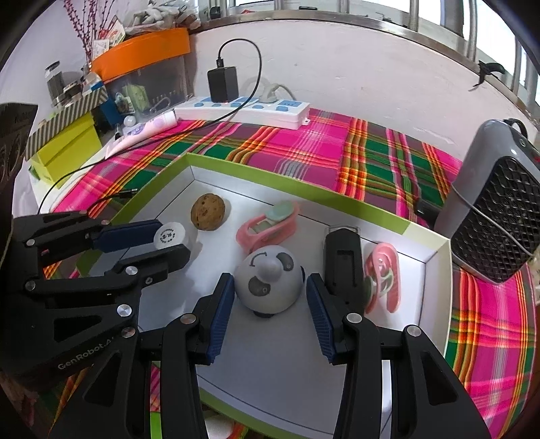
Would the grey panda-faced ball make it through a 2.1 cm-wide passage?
no
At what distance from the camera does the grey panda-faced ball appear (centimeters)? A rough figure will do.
roughly 11 cm
